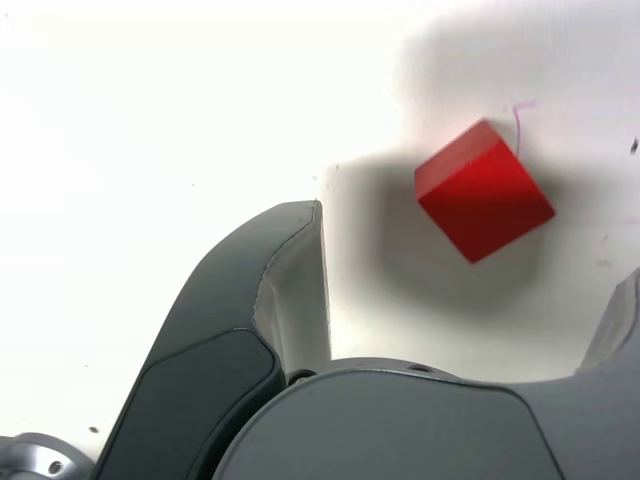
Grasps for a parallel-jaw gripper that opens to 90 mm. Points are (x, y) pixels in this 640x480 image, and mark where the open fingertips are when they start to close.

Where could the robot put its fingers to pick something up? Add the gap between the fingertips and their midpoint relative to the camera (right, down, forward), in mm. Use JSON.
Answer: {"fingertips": [[419, 220], [535, 139]], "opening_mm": 62, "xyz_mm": [73, -27, 182]}

